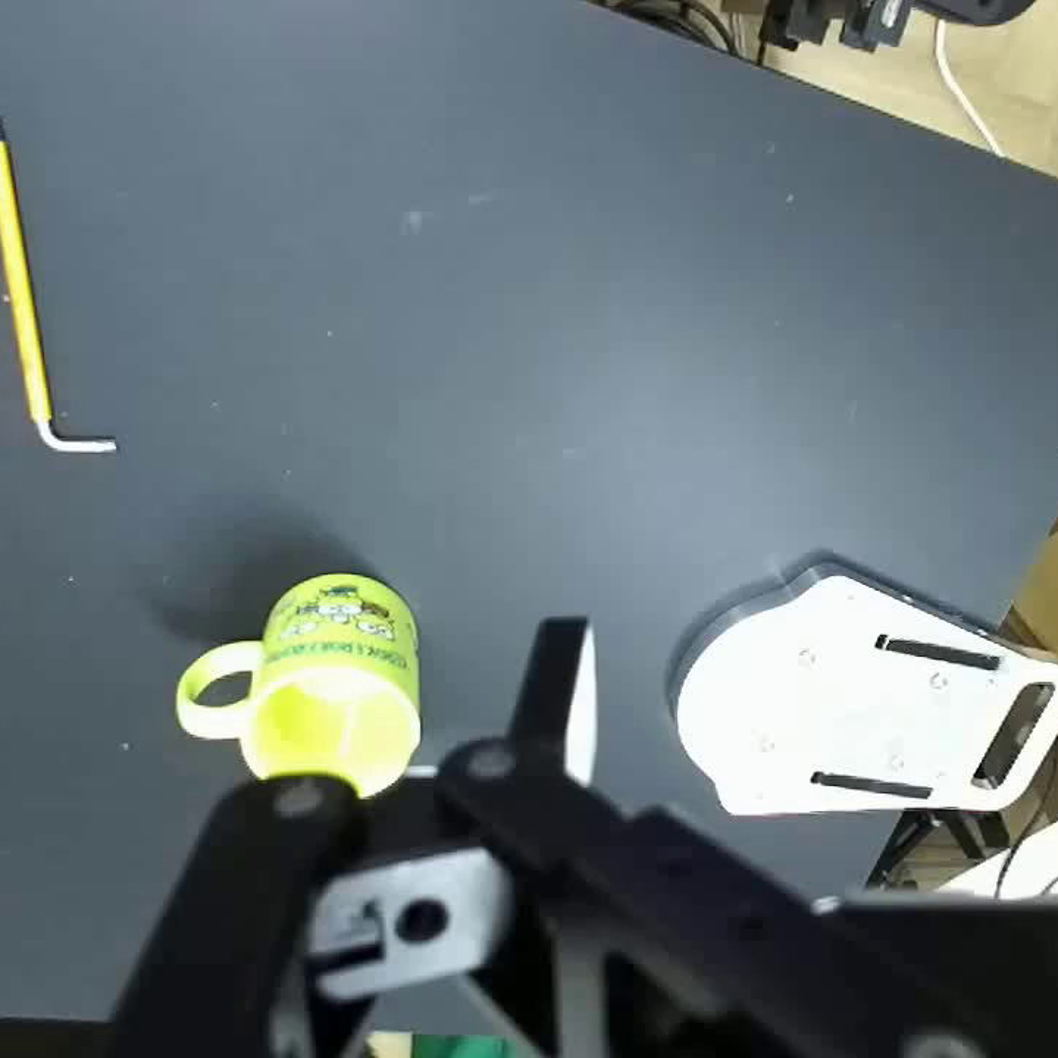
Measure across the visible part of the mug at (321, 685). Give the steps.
Physical span ≈ 12.9 cm
Edge pixels: (178, 685), (416, 685)
Span in the image = 416 - 178 = 238 px
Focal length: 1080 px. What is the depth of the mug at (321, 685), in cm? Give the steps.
Distance = focal length · physical span / span in the image = 1080 · 12.9 / 238 = 58.5 cm
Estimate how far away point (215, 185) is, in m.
0.50
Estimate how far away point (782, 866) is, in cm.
80.5
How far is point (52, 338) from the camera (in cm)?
52.0
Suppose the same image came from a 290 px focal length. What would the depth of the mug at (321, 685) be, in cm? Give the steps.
Distance = focal length · physical span / span in the image = 290 · 12.9 / 238 = 15.7 cm
